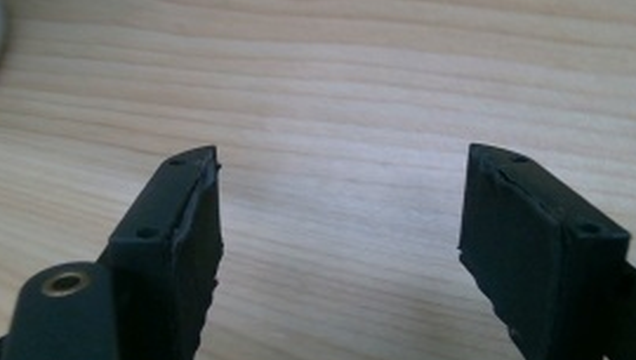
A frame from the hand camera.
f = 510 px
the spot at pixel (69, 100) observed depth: 0.15 m
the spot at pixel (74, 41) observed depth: 0.16 m
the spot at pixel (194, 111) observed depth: 0.15 m
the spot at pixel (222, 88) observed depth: 0.15 m
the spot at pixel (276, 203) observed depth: 0.13 m
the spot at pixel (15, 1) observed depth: 0.17 m
